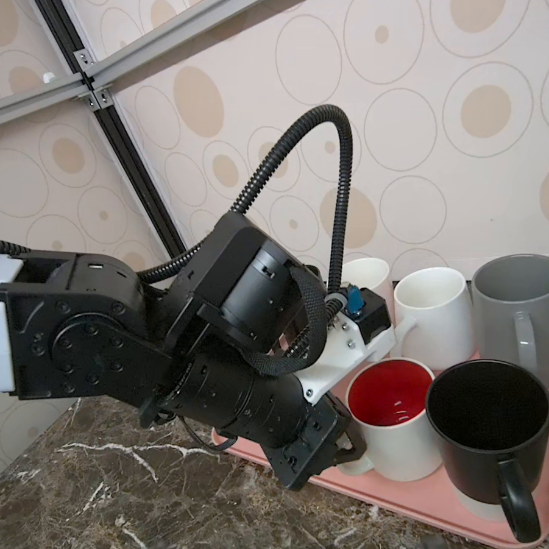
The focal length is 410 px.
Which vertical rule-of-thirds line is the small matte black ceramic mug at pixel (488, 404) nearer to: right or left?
right

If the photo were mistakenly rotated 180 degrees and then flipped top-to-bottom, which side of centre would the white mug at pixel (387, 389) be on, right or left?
left

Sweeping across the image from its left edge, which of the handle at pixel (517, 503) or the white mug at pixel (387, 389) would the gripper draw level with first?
the white mug

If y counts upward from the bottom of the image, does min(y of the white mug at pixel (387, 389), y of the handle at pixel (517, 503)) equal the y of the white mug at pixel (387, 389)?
no

